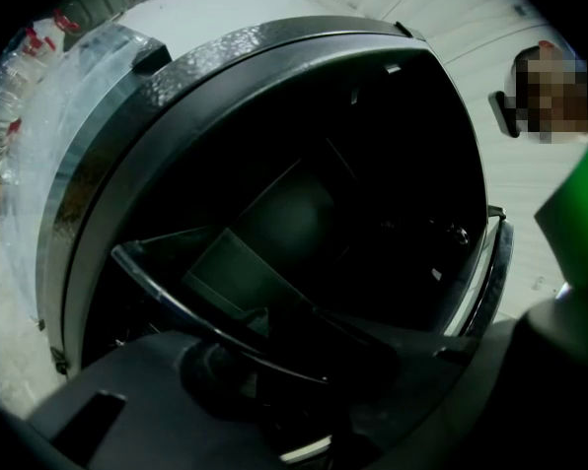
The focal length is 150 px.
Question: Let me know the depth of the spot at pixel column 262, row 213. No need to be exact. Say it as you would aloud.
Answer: thirty-four centimetres

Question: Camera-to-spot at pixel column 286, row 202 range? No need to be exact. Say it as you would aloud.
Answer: thirty-five centimetres

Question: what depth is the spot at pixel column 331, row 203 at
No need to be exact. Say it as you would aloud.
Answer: thirty-nine centimetres

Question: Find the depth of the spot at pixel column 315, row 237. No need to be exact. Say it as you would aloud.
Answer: thirty-eight centimetres

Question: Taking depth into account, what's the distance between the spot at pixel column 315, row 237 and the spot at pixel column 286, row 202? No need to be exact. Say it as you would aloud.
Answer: twelve centimetres

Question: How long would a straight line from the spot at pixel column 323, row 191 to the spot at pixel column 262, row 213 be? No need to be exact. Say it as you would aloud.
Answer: sixteen centimetres

